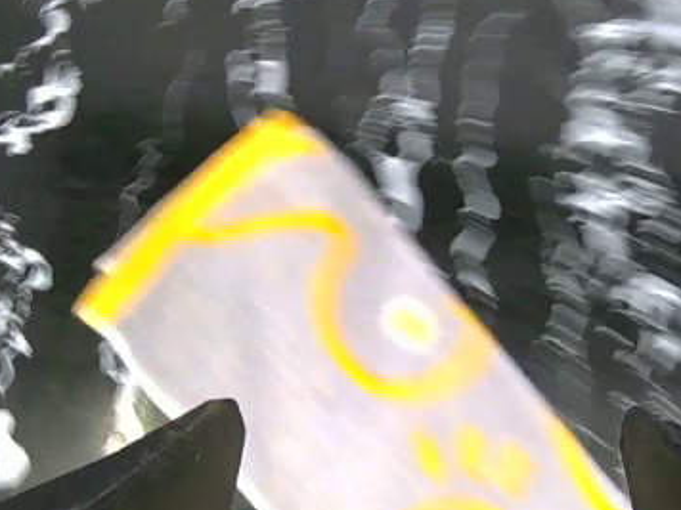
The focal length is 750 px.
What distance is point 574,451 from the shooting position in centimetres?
32.8

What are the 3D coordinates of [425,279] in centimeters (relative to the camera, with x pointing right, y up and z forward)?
(3.8, -1.1, 33.2)

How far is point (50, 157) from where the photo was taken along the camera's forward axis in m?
0.331

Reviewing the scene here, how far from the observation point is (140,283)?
1.065 ft

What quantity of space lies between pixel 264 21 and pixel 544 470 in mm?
235

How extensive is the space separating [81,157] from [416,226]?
0.143 metres

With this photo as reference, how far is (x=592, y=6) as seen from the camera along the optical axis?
0.350 m

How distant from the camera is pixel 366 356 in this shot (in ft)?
1.072

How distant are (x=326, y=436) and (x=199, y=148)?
0.443ft

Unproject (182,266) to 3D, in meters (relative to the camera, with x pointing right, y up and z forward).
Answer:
(-0.065, -0.006, 0.326)

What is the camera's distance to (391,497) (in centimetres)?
32.1

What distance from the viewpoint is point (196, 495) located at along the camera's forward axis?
12.2 cm

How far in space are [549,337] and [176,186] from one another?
177 millimetres

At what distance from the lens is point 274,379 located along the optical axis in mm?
324

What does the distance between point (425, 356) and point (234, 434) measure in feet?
0.627

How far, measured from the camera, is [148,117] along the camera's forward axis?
33.5 centimetres

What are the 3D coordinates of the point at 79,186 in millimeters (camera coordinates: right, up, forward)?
(-107, 28, 330)
